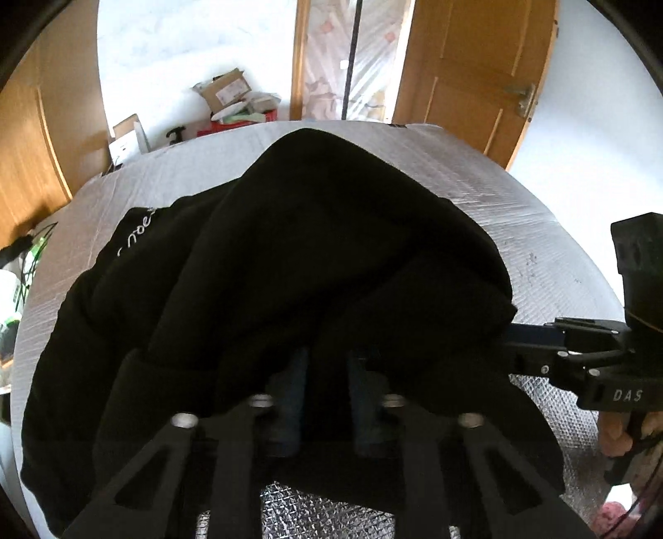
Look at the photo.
Operator: Between the spot at pixel (322, 180) and the spot at pixel (528, 281), what's closest to the camera?
Robot: The spot at pixel (322, 180).
Operator: Relative to the camera, is the spot at pixel (260, 317) nearer than the spot at pixel (373, 169)? Write 1 for yes and 0 for no.
Robot: 1
Operator: does the spot at pixel (270, 181) exceed 0.27 m in distance from the camera
Write 1 for yes and 0 for no.
Robot: 0
